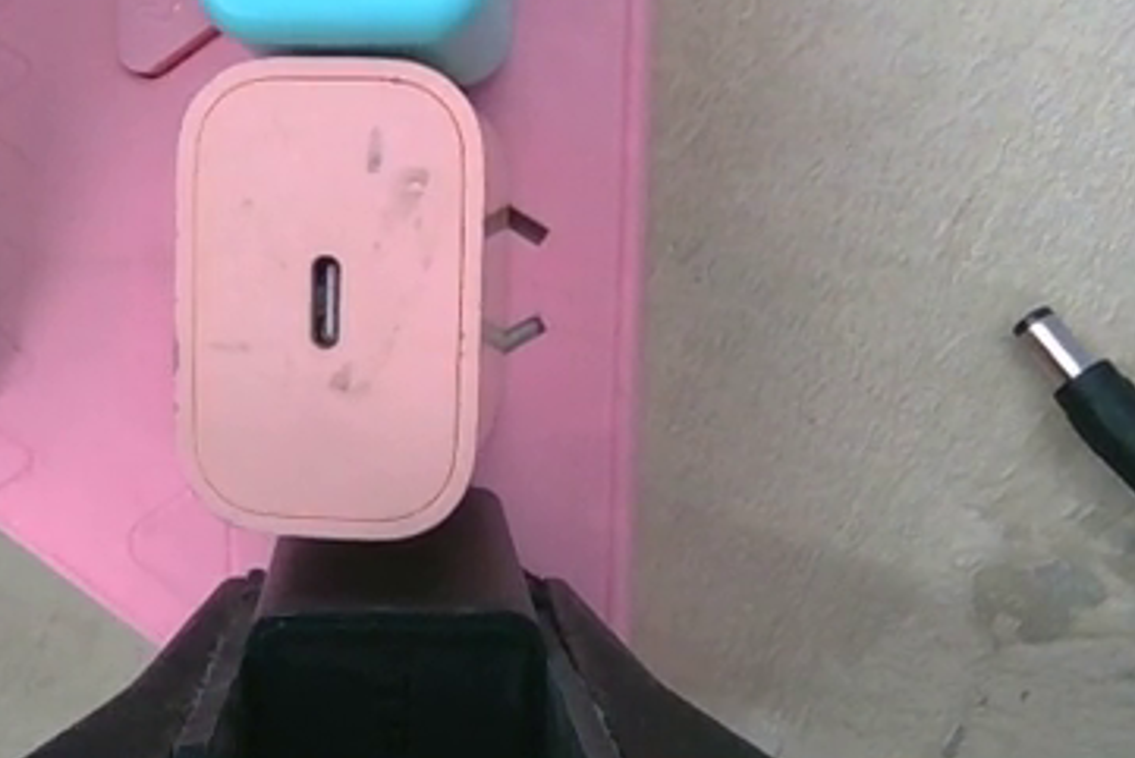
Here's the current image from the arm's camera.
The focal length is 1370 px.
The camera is 0.189 metres above the table.
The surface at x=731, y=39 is 0.000 metres above the table.
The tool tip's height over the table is 0.051 metres.
